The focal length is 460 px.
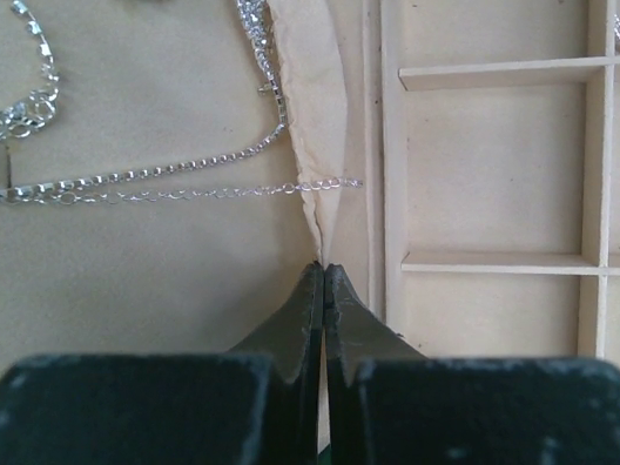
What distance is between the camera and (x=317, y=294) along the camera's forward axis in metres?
0.12

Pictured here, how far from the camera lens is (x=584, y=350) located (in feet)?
0.60

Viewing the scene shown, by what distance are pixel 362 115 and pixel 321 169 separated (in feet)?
0.09

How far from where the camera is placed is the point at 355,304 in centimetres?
10.6

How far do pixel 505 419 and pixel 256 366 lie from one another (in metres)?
0.02

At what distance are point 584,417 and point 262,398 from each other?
0.90 inches

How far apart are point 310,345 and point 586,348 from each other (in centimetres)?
15.0

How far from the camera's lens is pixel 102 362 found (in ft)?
0.12

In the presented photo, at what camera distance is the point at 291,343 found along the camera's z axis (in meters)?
0.08

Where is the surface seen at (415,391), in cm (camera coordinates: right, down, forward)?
(0.8, 1.1, 3.3)

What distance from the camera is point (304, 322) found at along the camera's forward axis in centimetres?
9.5

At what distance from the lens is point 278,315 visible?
0.10 meters

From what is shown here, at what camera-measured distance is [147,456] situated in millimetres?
31

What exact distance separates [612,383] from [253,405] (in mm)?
26

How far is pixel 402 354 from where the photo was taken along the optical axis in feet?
0.26

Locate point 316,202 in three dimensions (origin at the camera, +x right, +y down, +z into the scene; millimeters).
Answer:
(2, -11, 155)

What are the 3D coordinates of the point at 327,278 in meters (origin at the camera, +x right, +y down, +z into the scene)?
(0.005, 0.013, 0.129)
